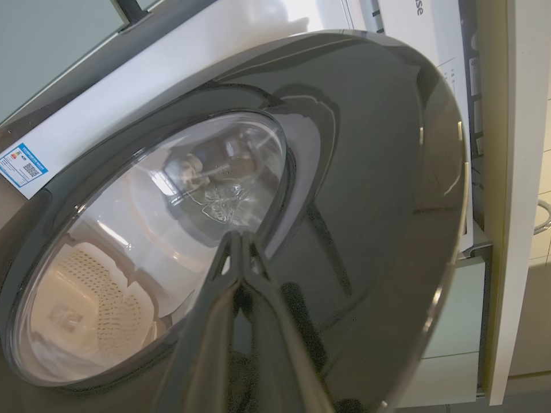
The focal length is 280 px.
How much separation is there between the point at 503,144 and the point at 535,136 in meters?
0.03

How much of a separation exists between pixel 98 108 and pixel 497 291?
0.82m

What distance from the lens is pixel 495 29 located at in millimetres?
310

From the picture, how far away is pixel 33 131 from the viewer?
0.41 metres

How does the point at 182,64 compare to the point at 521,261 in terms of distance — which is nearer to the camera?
the point at 182,64

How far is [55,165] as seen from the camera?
1.474ft

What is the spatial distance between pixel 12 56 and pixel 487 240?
2.784 feet

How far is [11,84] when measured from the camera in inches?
14.34

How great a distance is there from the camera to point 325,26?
35.1cm

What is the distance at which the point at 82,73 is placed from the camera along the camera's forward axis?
361mm

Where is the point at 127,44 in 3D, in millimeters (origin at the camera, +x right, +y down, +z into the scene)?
(-193, -214, 345)

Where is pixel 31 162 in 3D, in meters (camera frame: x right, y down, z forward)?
(-0.427, -0.077, 0.445)

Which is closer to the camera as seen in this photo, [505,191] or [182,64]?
[182,64]

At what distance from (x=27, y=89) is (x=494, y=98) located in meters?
0.64

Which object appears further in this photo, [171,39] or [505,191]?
[505,191]

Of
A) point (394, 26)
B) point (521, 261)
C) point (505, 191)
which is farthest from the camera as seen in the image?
point (521, 261)

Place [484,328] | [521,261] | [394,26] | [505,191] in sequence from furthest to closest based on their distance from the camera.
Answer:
[484,328] > [521,261] > [505,191] > [394,26]

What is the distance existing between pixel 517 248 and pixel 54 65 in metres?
0.77

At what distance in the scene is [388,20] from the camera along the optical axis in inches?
13.44

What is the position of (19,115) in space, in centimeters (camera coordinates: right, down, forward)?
(-40.5, -14.5, 39.4)

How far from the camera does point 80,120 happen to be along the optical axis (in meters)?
0.40

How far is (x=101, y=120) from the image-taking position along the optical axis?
15.95 inches

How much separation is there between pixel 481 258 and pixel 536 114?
1.117ft
